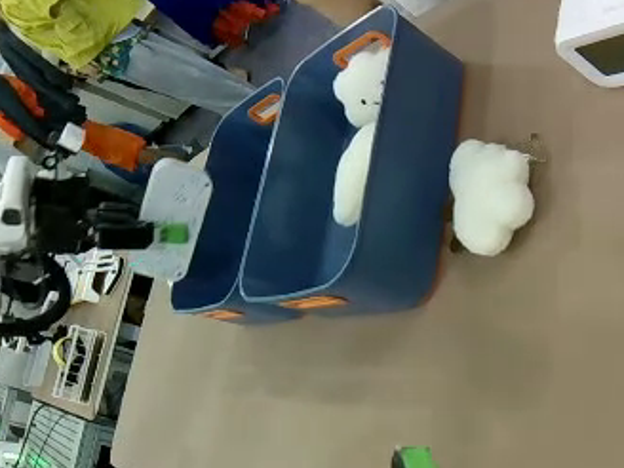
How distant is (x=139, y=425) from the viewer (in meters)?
1.10

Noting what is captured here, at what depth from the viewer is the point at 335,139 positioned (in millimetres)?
776

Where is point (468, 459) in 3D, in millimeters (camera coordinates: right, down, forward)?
(118, 164, 482)

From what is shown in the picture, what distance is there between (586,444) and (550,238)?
0.16 meters

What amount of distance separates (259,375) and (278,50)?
9.261 feet

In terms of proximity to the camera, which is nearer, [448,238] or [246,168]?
[448,238]

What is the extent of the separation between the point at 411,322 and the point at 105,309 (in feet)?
5.47

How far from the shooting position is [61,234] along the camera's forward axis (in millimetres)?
728

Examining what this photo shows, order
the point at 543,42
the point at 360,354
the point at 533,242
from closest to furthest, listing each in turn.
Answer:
the point at 533,242 < the point at 543,42 < the point at 360,354

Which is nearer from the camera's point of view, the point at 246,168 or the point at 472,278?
the point at 472,278

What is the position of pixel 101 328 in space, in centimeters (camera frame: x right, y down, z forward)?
(-64.5, 28.7, 203.7)

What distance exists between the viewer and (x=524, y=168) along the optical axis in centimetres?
50.9

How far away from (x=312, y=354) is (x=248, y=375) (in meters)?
0.14

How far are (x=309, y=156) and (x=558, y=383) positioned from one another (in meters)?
0.40

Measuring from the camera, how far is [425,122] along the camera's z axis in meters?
0.60

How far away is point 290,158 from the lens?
0.74m

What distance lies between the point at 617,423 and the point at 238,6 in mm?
3403

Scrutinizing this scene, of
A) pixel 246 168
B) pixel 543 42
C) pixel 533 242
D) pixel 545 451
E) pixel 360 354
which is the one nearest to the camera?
pixel 545 451

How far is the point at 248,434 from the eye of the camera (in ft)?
2.54

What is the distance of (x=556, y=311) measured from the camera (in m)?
0.47

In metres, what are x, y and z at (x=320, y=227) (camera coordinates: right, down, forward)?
(0.010, -0.007, 0.749)

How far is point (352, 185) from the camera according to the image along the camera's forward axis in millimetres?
653

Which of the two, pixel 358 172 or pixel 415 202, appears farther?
pixel 358 172
